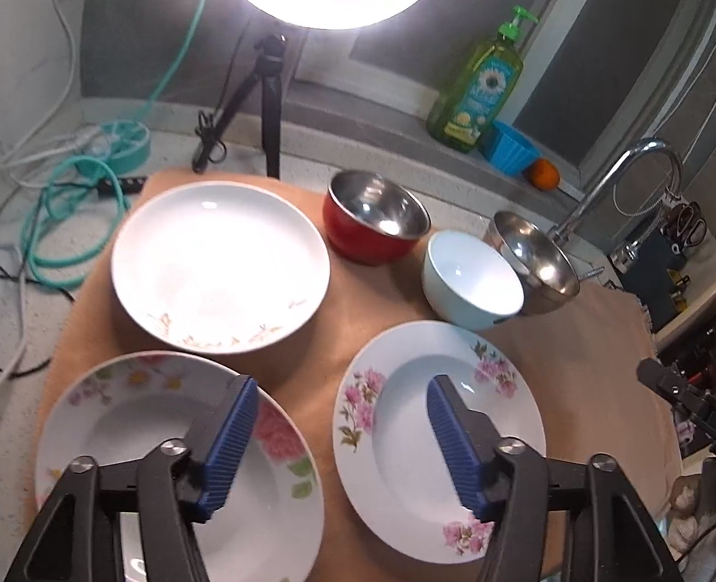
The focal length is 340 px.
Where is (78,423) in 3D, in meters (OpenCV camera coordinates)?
(-0.170, 0.081, 0.139)

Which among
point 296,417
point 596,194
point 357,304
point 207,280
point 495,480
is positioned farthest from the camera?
point 596,194

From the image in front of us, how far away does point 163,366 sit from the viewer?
179mm

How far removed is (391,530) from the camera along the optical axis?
0.18 metres

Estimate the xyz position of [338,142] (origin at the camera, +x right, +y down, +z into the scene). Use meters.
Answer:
(-0.028, -0.225, 0.473)

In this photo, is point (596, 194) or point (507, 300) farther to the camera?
point (596, 194)

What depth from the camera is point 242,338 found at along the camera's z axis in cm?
23.4

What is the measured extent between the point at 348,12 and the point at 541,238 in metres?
0.38

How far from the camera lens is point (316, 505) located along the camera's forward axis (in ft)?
0.54

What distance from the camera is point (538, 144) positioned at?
636mm

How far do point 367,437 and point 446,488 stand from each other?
0.274 feet

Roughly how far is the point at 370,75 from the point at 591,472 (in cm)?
61.0

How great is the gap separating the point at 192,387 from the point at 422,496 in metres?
0.18

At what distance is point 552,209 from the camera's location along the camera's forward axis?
59.4 cm

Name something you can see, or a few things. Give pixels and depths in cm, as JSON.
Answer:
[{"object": "deep white plate", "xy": [220, 269], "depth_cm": 26.8}]

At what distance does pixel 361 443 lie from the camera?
206 millimetres

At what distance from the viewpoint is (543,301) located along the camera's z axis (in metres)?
0.34

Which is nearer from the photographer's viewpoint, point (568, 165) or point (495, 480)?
point (495, 480)
